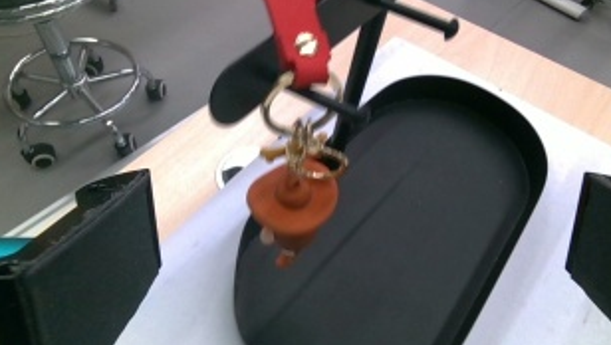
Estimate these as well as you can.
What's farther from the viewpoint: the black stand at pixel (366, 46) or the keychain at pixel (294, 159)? The black stand
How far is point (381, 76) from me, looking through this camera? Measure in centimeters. ~43.2 centimeters
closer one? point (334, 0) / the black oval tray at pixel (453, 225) Point (334, 0)
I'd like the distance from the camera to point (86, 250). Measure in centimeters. ~6.8 centimeters
